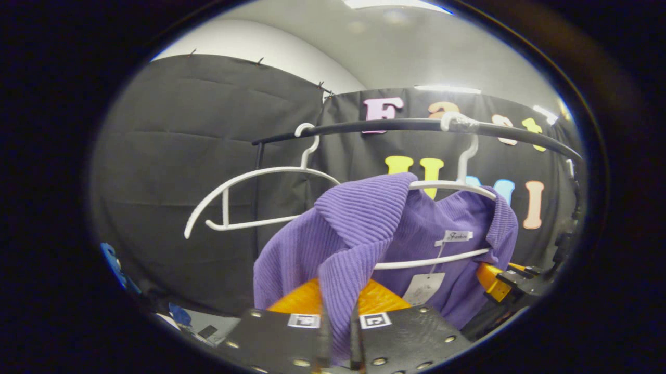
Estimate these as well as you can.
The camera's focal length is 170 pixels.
The distance from the camera to the black rail @ (395, 124) is 206 mm.
As the crow flies, the black rail @ (395, 124) to point (246, 77) is 1189 mm.
Seen from the camera, point (246, 77) lies at a depth of 778 mm.
